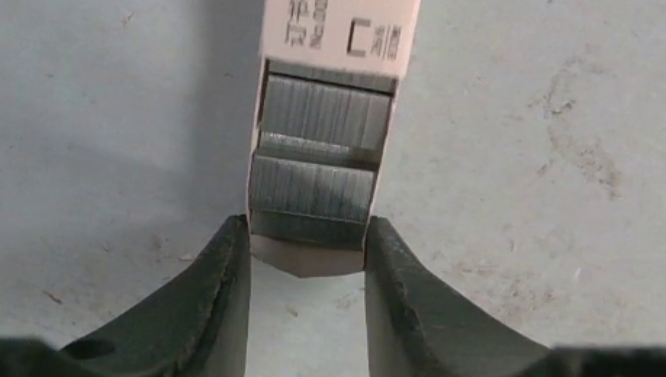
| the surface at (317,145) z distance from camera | 5.1 in |
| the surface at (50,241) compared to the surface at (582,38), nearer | The surface at (582,38) |
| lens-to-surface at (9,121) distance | 5.8 in |
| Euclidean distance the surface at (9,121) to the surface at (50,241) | 1.3 in |
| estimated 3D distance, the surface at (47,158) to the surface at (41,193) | 0.4 in |
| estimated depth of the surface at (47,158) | 5.9 in |
